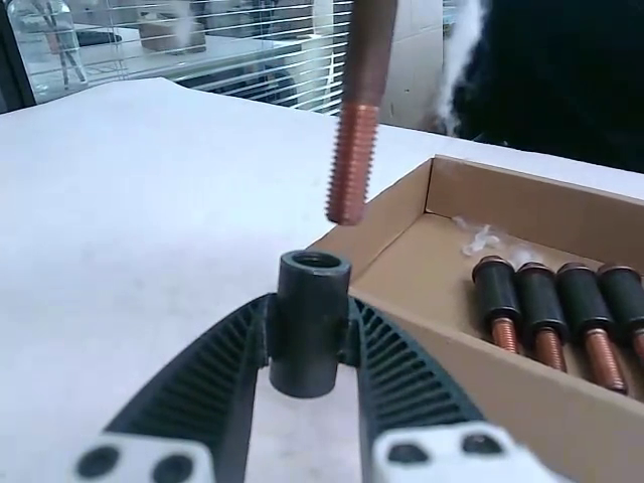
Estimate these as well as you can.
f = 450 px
How far back from the lens is the dark sleeve? Tell me briefly.
About 11.9cm.
Confirm or deny: the dark sleeve is wider than 1cm.
Yes.
What is the length of the dark sleeve at its widest or tallest, whichever is longer? Tell me briefly.
I'd guess 4.1cm.
